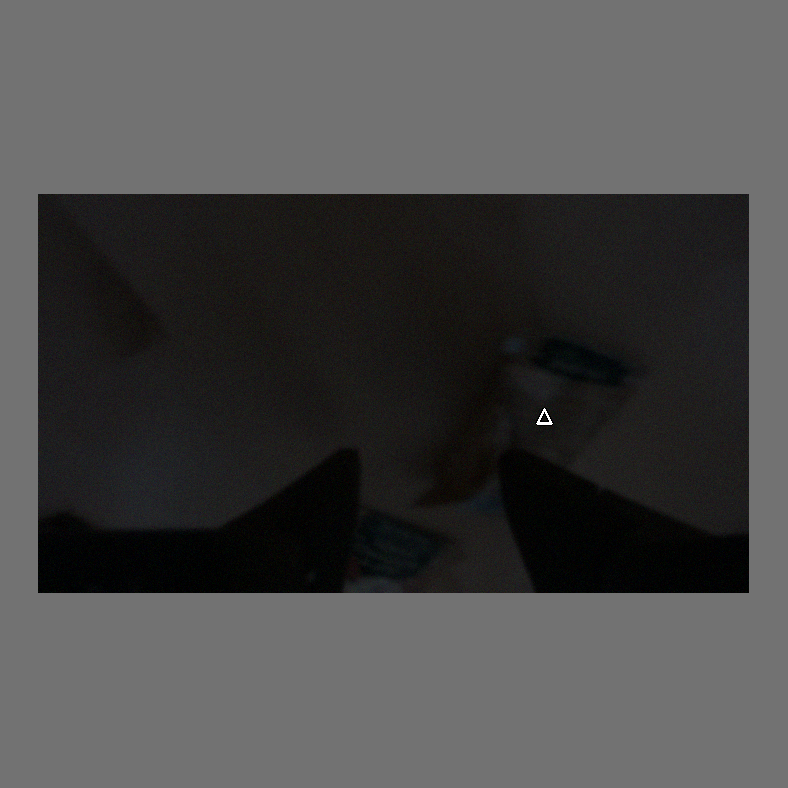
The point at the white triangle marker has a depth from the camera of 125 mm.
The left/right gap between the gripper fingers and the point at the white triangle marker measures 42 mm to the right.
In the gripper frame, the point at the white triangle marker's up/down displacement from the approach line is 5 mm up.
